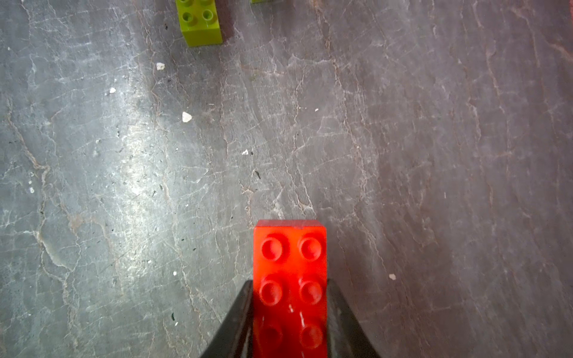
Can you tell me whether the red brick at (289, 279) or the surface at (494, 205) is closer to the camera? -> The red brick at (289, 279).
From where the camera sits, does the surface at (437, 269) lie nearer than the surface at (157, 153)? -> No.
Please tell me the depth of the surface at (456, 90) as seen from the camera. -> 0.225m.
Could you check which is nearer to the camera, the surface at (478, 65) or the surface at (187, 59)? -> The surface at (187, 59).
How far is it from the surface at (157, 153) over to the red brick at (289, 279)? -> 0.155m.
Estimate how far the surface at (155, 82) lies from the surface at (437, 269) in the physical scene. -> 0.321m.
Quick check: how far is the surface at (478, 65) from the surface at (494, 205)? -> 0.150m.
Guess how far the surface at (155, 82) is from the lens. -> 0.178m.
